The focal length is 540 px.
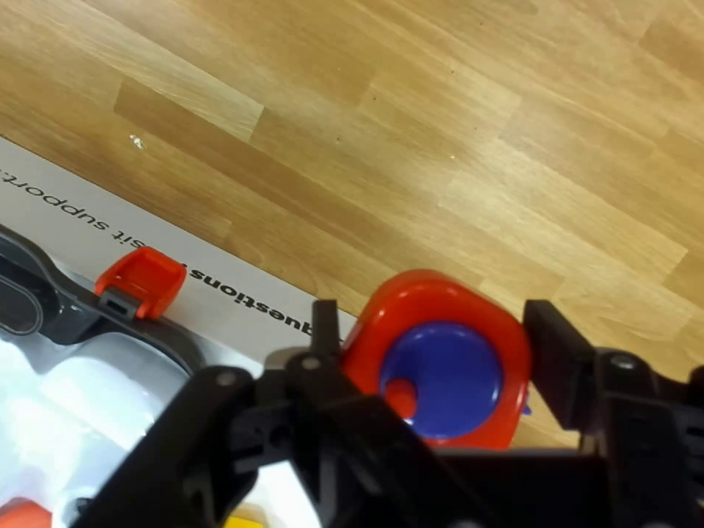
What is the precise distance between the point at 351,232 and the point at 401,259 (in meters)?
0.039

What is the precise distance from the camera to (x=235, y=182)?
364mm

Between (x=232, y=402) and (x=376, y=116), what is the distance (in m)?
0.267

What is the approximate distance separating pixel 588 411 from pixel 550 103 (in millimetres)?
251

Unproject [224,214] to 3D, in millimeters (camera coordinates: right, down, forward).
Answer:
(-89, -35, 373)

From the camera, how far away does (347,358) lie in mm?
153

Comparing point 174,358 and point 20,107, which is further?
point 20,107

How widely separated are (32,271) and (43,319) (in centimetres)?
2.3

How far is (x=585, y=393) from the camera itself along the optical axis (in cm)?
13.0

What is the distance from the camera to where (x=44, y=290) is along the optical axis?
9.47 inches

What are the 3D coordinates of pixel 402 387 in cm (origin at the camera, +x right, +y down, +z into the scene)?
(1.4, 3.4, 14.8)

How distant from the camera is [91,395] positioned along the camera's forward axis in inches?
9.07

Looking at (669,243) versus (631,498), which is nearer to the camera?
(631,498)

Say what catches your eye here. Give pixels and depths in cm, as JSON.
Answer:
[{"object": "white box", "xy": [248, 323], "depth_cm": 30.8}, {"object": "red measuring tape", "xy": [439, 366], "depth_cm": 15.0}]

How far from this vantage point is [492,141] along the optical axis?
0.341 metres

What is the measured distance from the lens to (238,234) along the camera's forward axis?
377mm

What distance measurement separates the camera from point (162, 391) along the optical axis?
0.236 m

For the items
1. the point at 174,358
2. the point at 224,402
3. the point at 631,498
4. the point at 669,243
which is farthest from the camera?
the point at 669,243
